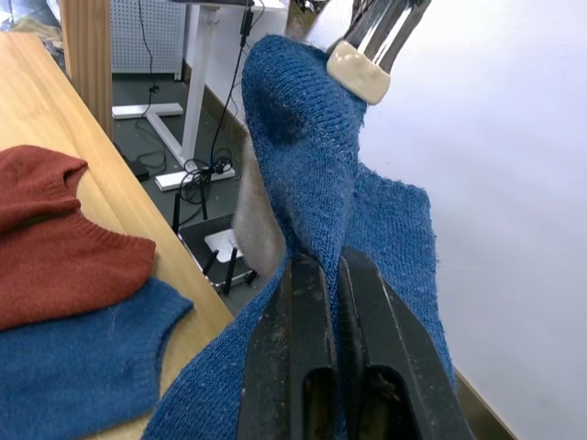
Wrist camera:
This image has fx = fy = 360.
<question>Is the point at (339,112) more in the foreground than the point at (83,208)?
a) No b) Yes</question>
<answer>b) Yes</answer>
<question>Say the depth of the point at (101,59).
a) 43.1 centimetres b) 24.3 centimetres c) 76.2 centimetres d) 134.7 centimetres</question>
<answer>a) 43.1 centimetres</answer>
<question>How far would I have to move to get from the point at (101,59) to the point at (83,208) in a straight line?
a) 24.7 centimetres b) 38.3 centimetres</question>
<answer>a) 24.7 centimetres</answer>
<question>How far away does the point at (334,317) sit from the point where this was shot?
a) 7.7 centimetres b) 16.6 centimetres</question>
<answer>a) 7.7 centimetres</answer>
